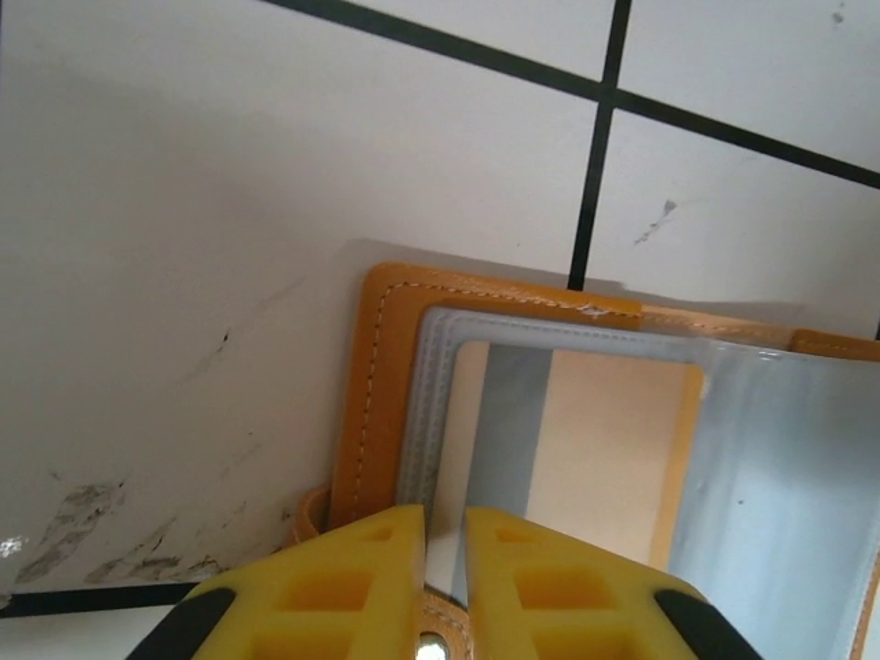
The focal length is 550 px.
Prompt: the move, not forward, that aims the claw at the tan card at (612, 455)?
[1] left by 3.4 centimeters, up by 0.2 centimeters [2] right by 3.4 centimeters, up by 0.2 centimeters
Response: 2

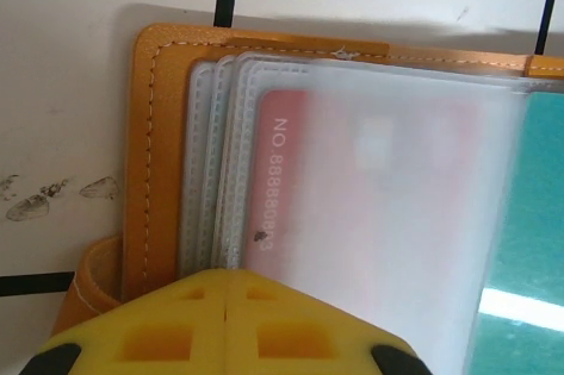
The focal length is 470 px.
Prompt: the move, not forward, that aims the claw at the flat orange-brown folding card holder at (152, 154)?
[1] left by 1.4 centimeters, down by 2.8 centimeters [2] left by 1.4 centimeters, up by 2.8 centimeters
Response: 2

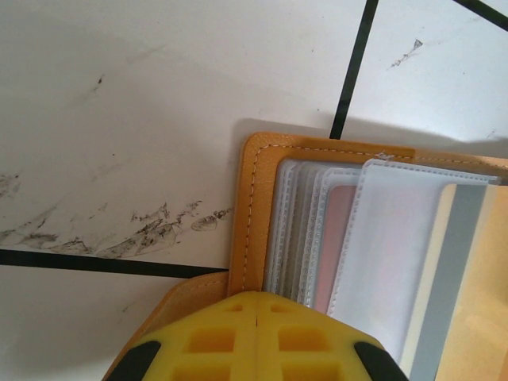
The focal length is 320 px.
Prompt: the move, not forward, that aims the claw at the card holder at (252, 214)?
[1] left by 0.1 centimeters, down by 2.8 centimeters [2] left by 0.1 centimeters, up by 2.8 centimeters
Response: 2

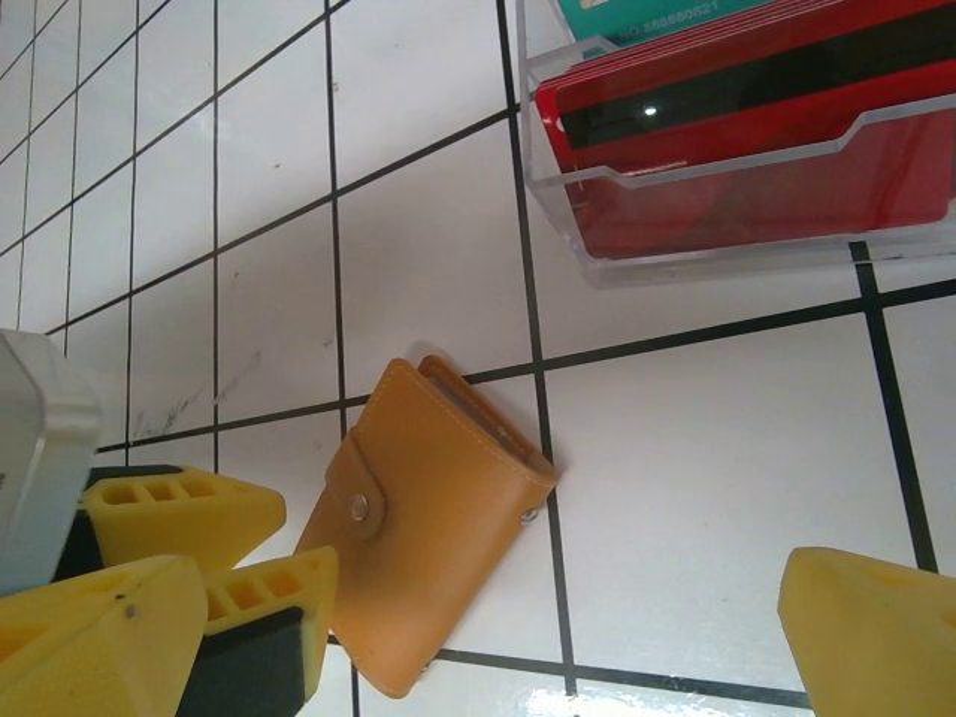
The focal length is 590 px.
Prompt: the move, not forward, that aims the claw at the red cards at (747, 112)?
[1] right by 6.2 centimeters, down by 6.4 centimeters [2] left by 6.2 centimeters, up by 6.4 centimeters [3] right by 6.2 centimeters, up by 6.4 centimeters [4] left by 6.2 centimeters, down by 6.4 centimeters
Response: 3

